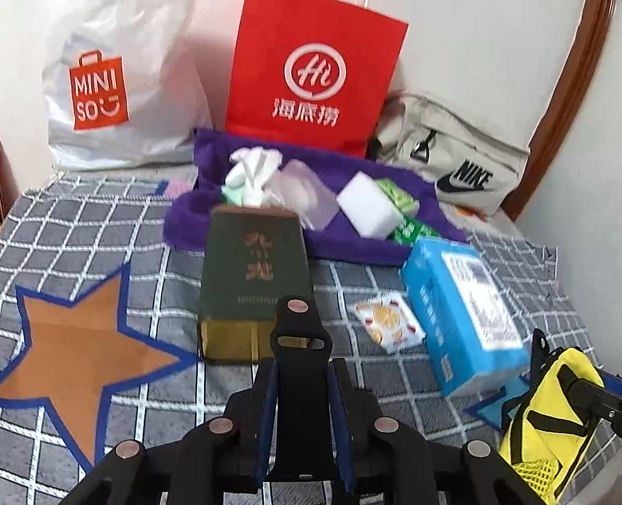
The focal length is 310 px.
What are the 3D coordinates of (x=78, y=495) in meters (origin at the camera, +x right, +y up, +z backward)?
(-0.054, -0.054, -0.037)

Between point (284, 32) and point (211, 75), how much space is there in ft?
0.572

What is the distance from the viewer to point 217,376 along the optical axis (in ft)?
0.676

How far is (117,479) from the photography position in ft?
0.152

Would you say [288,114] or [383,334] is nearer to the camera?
[383,334]

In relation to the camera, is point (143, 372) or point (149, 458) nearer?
point (149, 458)

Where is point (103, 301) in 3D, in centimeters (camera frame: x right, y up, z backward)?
(-18.0, -3.7, -22.1)

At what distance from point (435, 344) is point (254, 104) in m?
0.389

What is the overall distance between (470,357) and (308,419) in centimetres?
16.9

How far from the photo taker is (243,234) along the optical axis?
23.5cm

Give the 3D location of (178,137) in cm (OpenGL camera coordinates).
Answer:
(-17.6, 16.2, -37.0)

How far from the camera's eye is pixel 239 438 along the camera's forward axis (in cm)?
7.0

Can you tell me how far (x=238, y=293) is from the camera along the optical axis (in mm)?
192

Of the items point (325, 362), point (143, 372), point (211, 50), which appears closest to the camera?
point (325, 362)

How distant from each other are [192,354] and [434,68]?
2.060 ft

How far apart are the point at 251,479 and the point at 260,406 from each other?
2.7 cm

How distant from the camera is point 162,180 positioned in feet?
1.198

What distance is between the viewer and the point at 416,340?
0.273 m

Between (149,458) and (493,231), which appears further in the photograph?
(493,231)

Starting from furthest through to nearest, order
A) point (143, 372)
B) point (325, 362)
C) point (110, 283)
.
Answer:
1. point (110, 283)
2. point (143, 372)
3. point (325, 362)

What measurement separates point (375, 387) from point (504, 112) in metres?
0.690

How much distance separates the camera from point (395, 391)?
0.765ft

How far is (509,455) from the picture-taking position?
0.120 metres
